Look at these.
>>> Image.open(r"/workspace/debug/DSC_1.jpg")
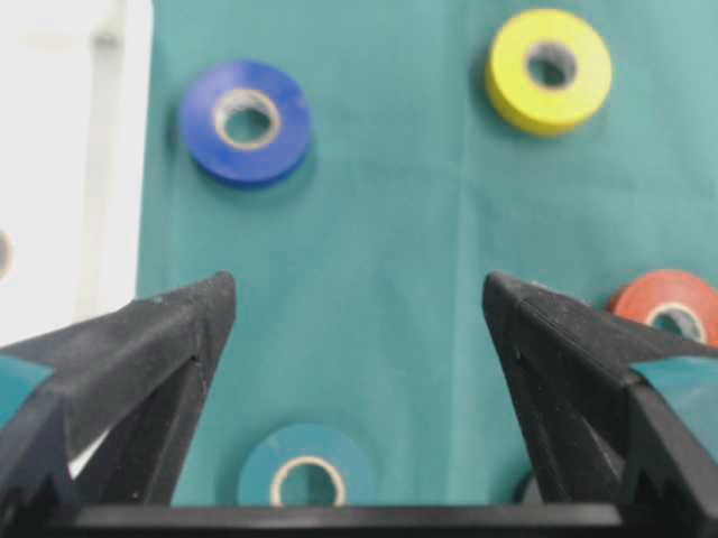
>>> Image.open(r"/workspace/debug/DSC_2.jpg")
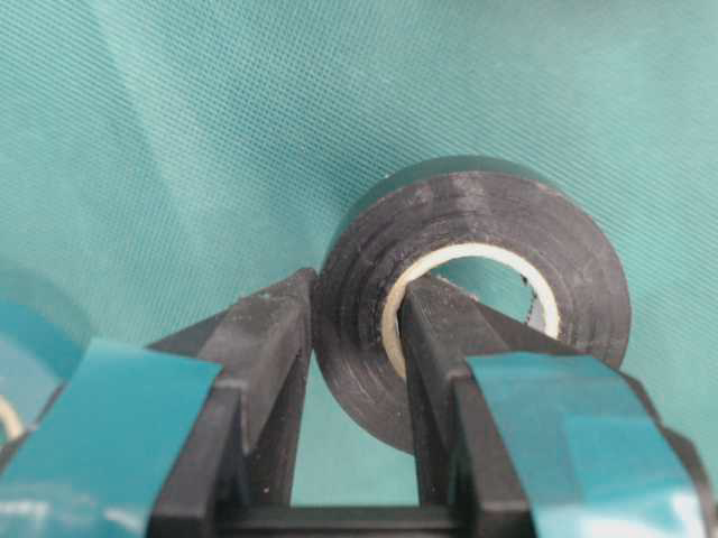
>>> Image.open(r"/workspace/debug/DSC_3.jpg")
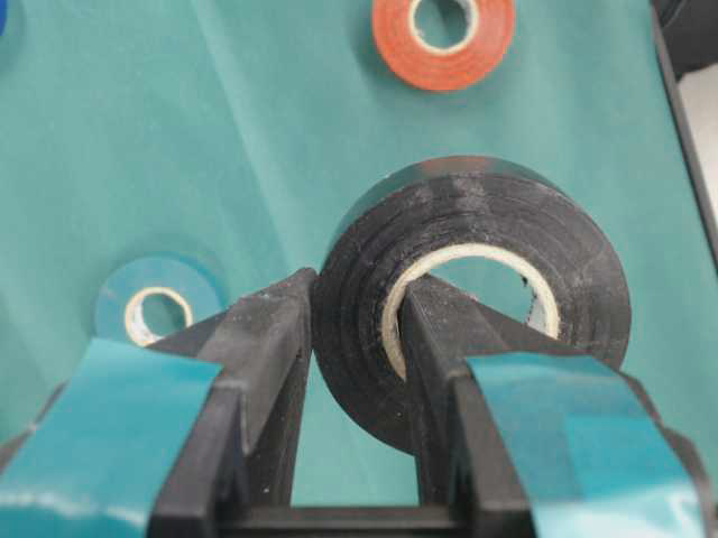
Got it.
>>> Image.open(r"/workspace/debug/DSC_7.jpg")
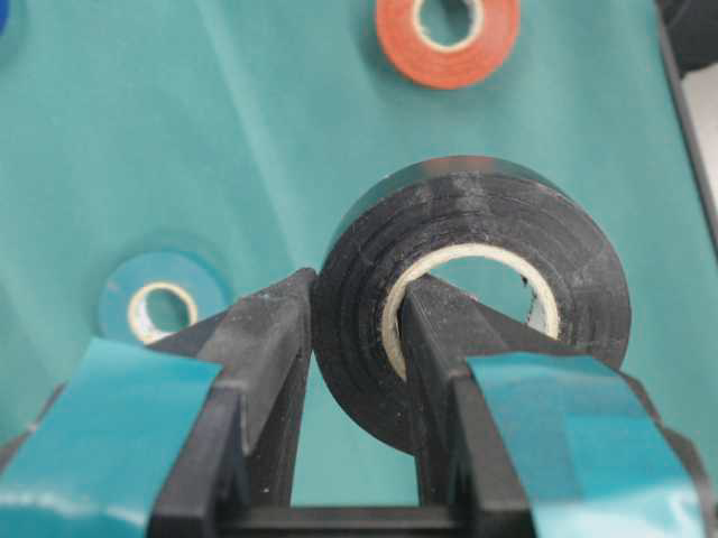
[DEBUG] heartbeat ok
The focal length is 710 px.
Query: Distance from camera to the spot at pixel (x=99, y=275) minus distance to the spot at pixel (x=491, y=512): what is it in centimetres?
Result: 34.7
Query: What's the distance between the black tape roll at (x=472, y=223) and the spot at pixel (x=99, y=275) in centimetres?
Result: 32.8
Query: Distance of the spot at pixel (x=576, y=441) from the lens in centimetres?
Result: 7.8
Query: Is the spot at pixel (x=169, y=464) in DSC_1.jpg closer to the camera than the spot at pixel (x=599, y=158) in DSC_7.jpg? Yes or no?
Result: Yes.
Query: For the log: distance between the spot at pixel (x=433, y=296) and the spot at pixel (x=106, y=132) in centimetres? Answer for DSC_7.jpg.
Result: 32.0
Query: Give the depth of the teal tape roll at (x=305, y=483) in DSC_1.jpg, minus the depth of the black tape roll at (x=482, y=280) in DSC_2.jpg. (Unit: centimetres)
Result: 18.9
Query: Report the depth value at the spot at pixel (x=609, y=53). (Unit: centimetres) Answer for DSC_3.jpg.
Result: 39.8
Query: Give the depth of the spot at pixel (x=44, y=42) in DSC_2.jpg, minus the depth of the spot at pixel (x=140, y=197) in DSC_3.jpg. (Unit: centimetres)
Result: -23.2
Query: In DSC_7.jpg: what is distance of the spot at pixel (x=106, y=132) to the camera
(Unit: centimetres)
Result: 40.4
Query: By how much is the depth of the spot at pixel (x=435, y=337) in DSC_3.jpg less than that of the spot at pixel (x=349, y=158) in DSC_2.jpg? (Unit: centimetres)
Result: 7.5
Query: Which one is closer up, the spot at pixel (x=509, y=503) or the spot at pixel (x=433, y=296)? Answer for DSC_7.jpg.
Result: spot at pixel (x=509, y=503)
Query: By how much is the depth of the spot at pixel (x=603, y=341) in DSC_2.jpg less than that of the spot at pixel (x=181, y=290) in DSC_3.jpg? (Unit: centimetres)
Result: 28.9
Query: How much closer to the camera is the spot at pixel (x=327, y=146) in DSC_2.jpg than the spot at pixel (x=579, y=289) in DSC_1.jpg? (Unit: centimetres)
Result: 23.9
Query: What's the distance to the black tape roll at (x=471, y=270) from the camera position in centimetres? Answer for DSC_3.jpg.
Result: 41.7
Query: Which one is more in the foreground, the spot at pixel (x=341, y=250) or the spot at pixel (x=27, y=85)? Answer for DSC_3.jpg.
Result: spot at pixel (x=341, y=250)
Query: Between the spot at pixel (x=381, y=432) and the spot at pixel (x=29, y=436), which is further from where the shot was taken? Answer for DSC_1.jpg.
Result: spot at pixel (x=381, y=432)
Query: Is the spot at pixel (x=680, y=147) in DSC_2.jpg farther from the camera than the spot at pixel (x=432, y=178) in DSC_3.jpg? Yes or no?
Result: Yes.
